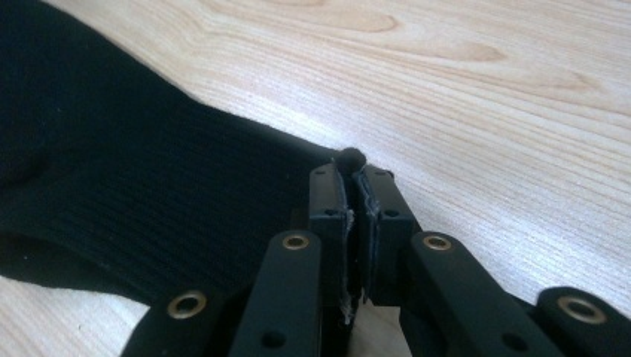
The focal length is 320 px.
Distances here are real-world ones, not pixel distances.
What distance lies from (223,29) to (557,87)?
16.2cm

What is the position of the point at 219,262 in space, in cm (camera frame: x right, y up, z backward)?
(-2.9, -2.5, -9.7)

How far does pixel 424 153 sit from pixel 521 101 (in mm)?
48

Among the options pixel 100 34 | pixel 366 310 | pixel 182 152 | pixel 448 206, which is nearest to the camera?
pixel 366 310

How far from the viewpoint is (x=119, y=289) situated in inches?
4.35

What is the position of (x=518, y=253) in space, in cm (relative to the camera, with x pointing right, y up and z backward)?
(7.0, -2.6, -11.0)

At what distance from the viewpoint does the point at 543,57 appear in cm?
14.1

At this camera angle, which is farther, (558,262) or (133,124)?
(133,124)

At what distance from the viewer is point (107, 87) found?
0.538ft

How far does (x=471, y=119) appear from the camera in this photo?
0.437 ft

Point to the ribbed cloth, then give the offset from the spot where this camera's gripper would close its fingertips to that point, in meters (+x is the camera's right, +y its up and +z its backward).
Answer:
(149,201), offset (-0.076, -0.003, -0.019)

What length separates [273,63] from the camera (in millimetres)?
160

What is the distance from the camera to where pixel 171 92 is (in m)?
0.16

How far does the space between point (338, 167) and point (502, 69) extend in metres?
0.10

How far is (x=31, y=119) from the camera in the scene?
160 millimetres

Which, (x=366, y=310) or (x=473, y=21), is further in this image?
(x=473, y=21)

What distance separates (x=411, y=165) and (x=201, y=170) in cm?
8.6

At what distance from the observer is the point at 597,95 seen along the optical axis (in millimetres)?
131
